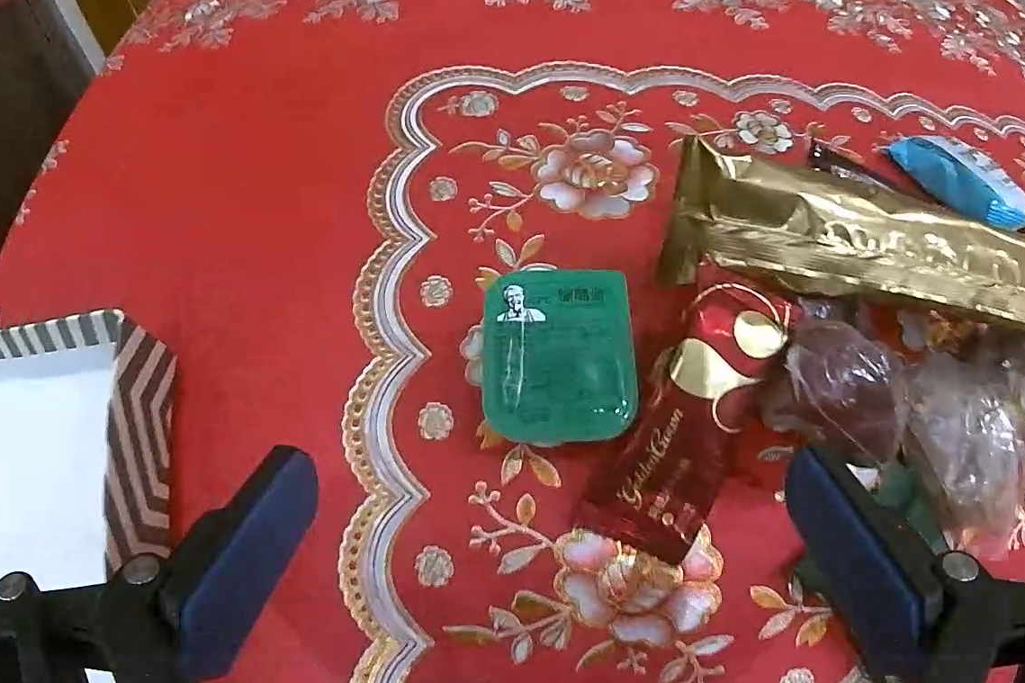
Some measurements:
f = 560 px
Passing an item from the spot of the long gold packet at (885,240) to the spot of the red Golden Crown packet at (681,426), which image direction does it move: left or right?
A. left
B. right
A.
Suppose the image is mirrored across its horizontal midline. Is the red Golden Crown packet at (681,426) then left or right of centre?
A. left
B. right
B.
